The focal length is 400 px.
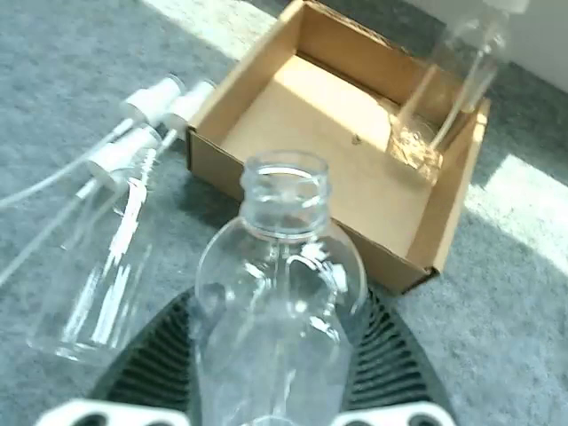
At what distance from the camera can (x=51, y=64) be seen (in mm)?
267

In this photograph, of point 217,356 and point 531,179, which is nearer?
point 217,356

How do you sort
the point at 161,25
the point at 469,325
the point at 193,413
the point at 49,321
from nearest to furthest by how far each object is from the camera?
the point at 193,413 < the point at 49,321 < the point at 469,325 < the point at 161,25

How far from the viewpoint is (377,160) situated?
0.287 meters

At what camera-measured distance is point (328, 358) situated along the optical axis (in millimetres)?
103

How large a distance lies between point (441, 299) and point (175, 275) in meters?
0.158

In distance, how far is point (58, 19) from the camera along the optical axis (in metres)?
0.288

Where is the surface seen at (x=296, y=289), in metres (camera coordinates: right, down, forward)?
(0.001, 0.020, 0.102)

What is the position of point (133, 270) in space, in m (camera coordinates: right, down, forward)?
(-0.086, 0.030, 0.215)

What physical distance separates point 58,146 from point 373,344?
0.741 feet

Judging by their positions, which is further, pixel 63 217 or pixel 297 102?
pixel 297 102

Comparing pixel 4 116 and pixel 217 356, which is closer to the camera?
pixel 217 356

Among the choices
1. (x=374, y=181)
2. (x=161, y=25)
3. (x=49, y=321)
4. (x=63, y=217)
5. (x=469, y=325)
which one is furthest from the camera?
(x=161, y=25)

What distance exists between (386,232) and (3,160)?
232mm

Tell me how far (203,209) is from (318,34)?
0.539ft

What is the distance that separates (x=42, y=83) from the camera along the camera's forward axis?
0.848 feet

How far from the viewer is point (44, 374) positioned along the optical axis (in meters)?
0.183

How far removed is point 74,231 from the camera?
218 mm

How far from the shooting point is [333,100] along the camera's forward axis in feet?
0.999

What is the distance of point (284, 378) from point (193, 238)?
143mm

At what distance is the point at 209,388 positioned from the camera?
0.330 ft

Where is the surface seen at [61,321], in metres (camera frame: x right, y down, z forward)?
(-0.113, 0.053, 0.196)

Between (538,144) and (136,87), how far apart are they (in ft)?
1.041
